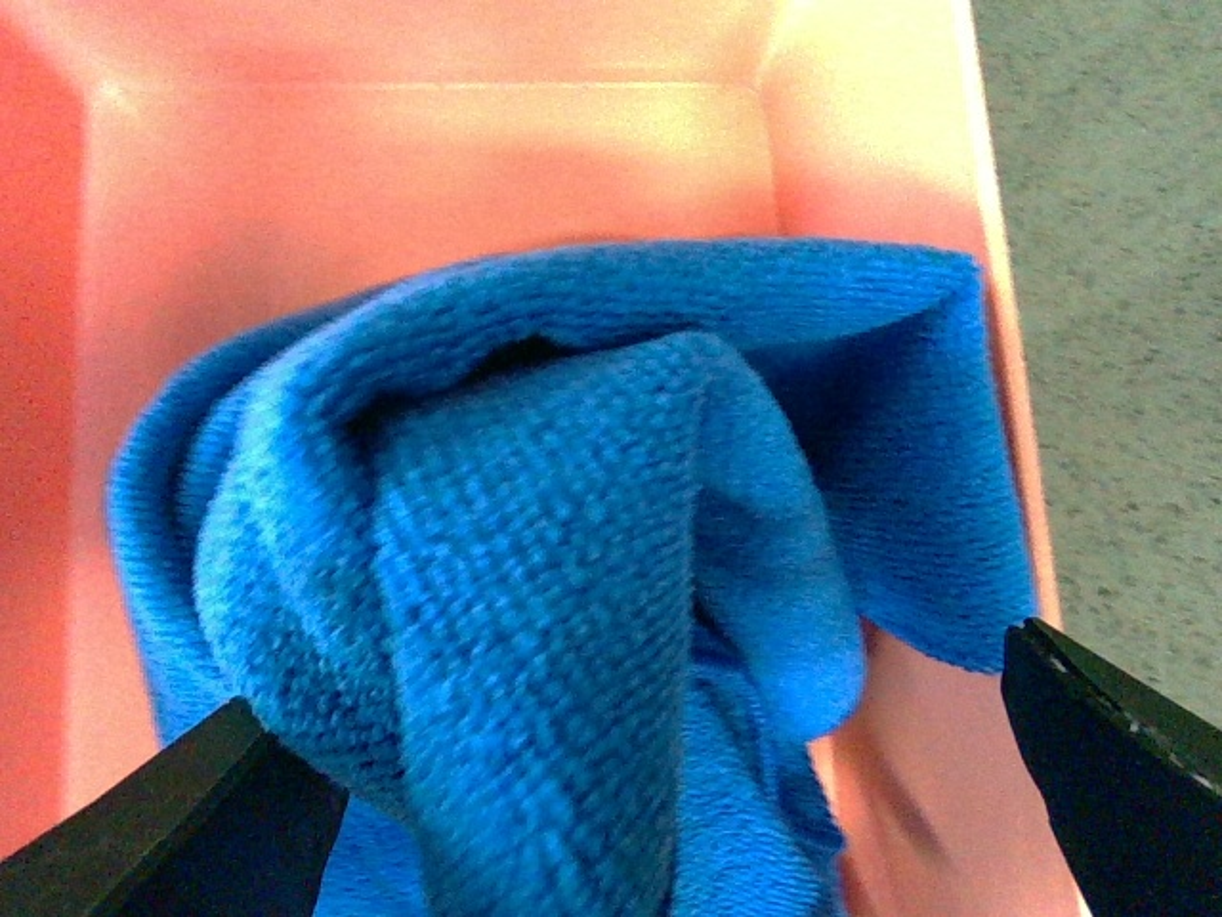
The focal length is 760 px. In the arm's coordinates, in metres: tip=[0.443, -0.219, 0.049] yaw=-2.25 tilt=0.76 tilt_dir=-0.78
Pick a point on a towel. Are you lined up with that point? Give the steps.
Towel: pixel (573, 574)
Spot straight below the gripper: (596, 642)
Offset right in the image: about -0.014 m
Offset up in the image: about 0.005 m
Image right, in the arm's axes = (cos(yaw), sin(yaw)) = (cos(-2.25), sin(-2.25)) = (-0.628, -0.778)
Image up, in the arm's axes = (-sin(yaw), cos(yaw)) = (0.778, -0.628)
Move = offset right * image right + offset up * image up = -0.014 * (-0.628, -0.778) + 0.005 * (0.778, -0.628) = (0.013, 0.008) m
Target = tip + move = (0.443, -0.219) + (0.013, 0.008) = (0.456, -0.211) m
Length of the move = sqrt(0.013^2 + 0.008^2) = 0.015 m
Lined up (within 0.02 m)? 0.015 < 0.02, so yes
